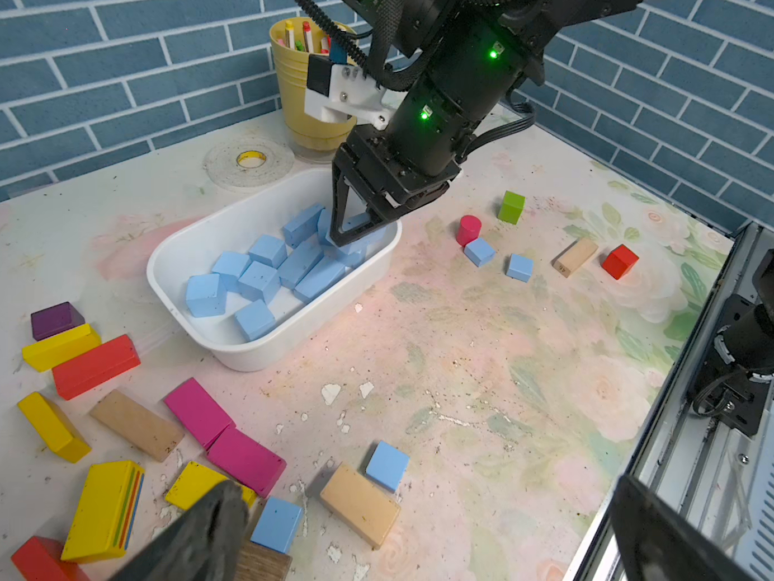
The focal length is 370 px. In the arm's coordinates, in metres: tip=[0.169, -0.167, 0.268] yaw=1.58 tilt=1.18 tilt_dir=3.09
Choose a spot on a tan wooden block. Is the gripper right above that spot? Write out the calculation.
Tan wooden block: pixel (353, 498)
Going straight down, the gripper lands at: (376, 571)
Error right in the image ≈ -0.023 m
Error up in the image ≈ 0.041 m
Image right, in the arm's axes = (cos(yaw), sin(yaw)) = (cos(1.58), sin(1.58)) = (-0.009, 1.000)
Image up, in the arm's axes = (-sin(yaw), cos(yaw)) = (-1.000, -0.009)
Move = error right * image right + error up * image up = -0.023 * (-0.009, 1.000) + 0.041 * (-1.000, -0.009) = (-0.041, -0.023) m
Goal = tip + move = (0.169, -0.167) + (-0.041, -0.023) = (0.128, -0.190) m
Length of the move = sqrt((-0.041)^2 + (-0.023)^2) = 0.047 m
Lined up (within 0.02 m)? 0.047 >= 0.02, so no
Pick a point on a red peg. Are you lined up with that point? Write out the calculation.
Red peg: pixel (468, 223)
Going straight down, the gripper lands at: (376, 571)
Error right in the image ≈ 0.092 m
Error up in the image ≈ 0.345 m
Image right, in the arm's axes = (cos(yaw), sin(yaw)) = (cos(1.58), sin(1.58)) = (-0.009, 1.000)
Image up, in the arm's axes = (-sin(yaw), cos(yaw)) = (-1.000, -0.009)
Move = error right * image right + error up * image up = 0.092 * (-0.009, 1.000) + 0.345 * (-1.000, -0.009) = (-0.346, 0.089) m
Goal = tip + move = (0.169, -0.167) + (-0.346, 0.089) = (-0.177, -0.078) m
Length of the move = sqrt((-0.346)^2 + 0.089^2) = 0.357 m
Lined up (within 0.02 m)? 0.357 >= 0.02, so no
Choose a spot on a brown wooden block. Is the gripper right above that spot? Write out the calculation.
Brown wooden block: pixel (155, 435)
Going straight down, the gripper lands at: (376, 571)
Error right in the image ≈ -0.193 m
Error up in the image ≈ 0.084 m
Image right, in the arm's axes = (cos(yaw), sin(yaw)) = (cos(1.58), sin(1.58)) = (-0.009, 1.000)
Image up, in the arm's axes = (-sin(yaw), cos(yaw)) = (-1.000, -0.009)
Move = error right * image right + error up * image up = -0.193 * (-0.009, 1.000) + 0.084 * (-1.000, -0.009) = (-0.082, -0.194) m
Goal = tip + move = (0.169, -0.167) + (-0.082, -0.194) = (0.087, -0.361) m
Length of the move = sqrt((-0.082)^2 + (-0.194)^2) = 0.211 m
Lined up (within 0.02 m)? 0.211 >= 0.02, so no
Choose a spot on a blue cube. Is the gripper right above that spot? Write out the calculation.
Blue cube: pixel (204, 297)
Going straight down, the gripper lands at: (376, 571)
Error right in the image ≈ -0.189 m
Error up in the image ≈ 0.201 m
Image right, in the arm's axes = (cos(yaw), sin(yaw)) = (cos(1.58), sin(1.58)) = (-0.009, 1.000)
Image up, in the arm's axes = (-sin(yaw), cos(yaw)) = (-1.000, -0.009)
Move = error right * image right + error up * image up = -0.189 * (-0.009, 1.000) + 0.201 * (-1.000, -0.009) = (-0.199, -0.191) m
Goal = tip + move = (0.169, -0.167) + (-0.199, -0.191) = (-0.030, -0.358) m
Length of the move = sqrt((-0.199)^2 + (-0.191)^2) = 0.276 m
Lined up (within 0.02 m)? 0.276 >= 0.02, so no
